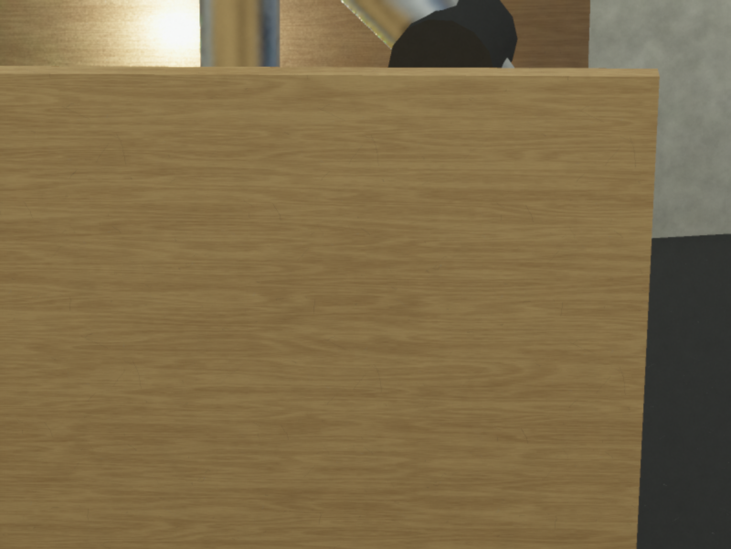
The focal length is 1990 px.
Say which is nearer to the lens: the point at (289, 325) or the point at (187, 29). -> The point at (289, 325).
What's the camera depth reading for the point at (491, 1)? -> 1.8 meters, roughly.
the depth at the point at (399, 65)? -> Depth: 1.8 meters.
Length of the straight line joining the point at (278, 28) and the point at (289, 325)? -> I'd say 0.3 meters.
What depth would a depth sensor at the camera report for the point at (704, 420)? -> I'd say 4.0 meters.
So how far away from us is the point at (425, 59) in this picture? -> It's about 1.8 meters away.
